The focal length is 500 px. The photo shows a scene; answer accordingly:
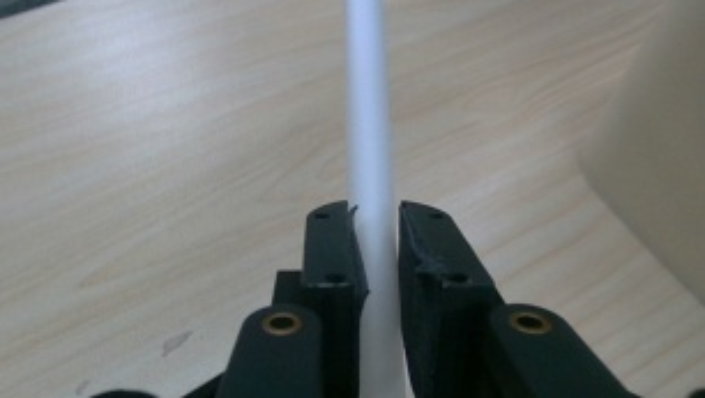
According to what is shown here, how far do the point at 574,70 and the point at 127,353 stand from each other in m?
0.230

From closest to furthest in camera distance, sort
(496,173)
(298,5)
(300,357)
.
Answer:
(300,357), (496,173), (298,5)

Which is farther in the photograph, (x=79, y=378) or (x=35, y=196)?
(x=35, y=196)

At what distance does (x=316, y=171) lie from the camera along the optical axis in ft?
0.680

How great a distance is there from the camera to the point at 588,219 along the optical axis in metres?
0.200

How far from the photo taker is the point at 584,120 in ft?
0.747

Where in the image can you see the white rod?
(372, 129)

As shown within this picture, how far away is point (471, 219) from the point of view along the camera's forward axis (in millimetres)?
197

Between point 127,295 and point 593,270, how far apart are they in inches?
6.73

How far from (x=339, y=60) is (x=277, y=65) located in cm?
3.0

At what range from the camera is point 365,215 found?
0.112m

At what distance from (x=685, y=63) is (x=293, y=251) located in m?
0.140

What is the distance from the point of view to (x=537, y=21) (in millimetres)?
264

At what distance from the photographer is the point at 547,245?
19.3 centimetres

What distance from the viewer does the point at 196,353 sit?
16.5 cm

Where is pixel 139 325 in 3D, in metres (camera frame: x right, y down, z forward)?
(-0.074, 0.044, 0.170)

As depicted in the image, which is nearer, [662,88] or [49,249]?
[662,88]

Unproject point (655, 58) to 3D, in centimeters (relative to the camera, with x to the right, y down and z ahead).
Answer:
(9.6, -4.4, 16.2)
